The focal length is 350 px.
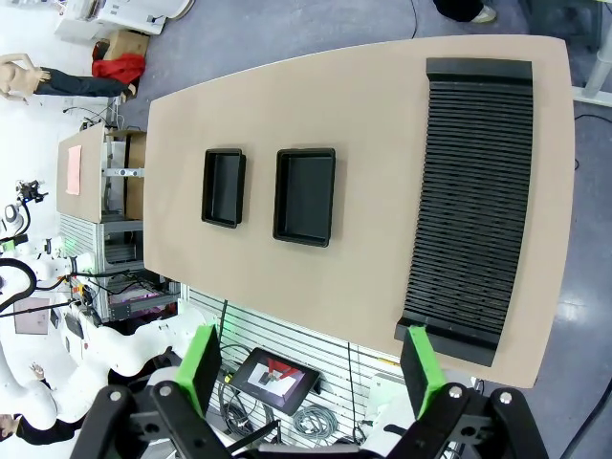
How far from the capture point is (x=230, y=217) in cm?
84.7

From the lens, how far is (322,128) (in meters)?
0.672

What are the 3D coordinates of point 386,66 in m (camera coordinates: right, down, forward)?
(0.155, -0.325, 0.575)

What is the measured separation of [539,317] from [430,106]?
1.293 ft

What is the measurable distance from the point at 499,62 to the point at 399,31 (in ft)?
3.950

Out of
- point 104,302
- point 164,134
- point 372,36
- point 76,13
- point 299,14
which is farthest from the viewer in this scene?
point 76,13

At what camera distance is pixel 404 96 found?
0.564 m

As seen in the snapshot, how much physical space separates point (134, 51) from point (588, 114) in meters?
3.437

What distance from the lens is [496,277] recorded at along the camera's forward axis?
18.85 inches

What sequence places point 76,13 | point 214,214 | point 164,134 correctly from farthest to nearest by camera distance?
point 76,13 > point 164,134 > point 214,214

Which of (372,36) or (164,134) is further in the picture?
(372,36)

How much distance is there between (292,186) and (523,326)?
52.8 cm

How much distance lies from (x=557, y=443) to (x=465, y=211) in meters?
1.469

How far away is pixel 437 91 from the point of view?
50.6 centimetres

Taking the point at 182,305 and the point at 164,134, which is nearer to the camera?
the point at 164,134

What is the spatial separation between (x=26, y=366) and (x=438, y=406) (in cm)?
374.4

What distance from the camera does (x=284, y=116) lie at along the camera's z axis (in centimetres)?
72.5

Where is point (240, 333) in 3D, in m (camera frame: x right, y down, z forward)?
(-0.209, 0.306, 1.071)

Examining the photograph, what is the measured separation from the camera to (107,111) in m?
3.093

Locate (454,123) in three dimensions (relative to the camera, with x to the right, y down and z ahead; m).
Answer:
(0.243, -0.187, 0.497)

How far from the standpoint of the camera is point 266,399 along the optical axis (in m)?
0.860

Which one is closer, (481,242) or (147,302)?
(481,242)

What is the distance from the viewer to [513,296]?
0.477m
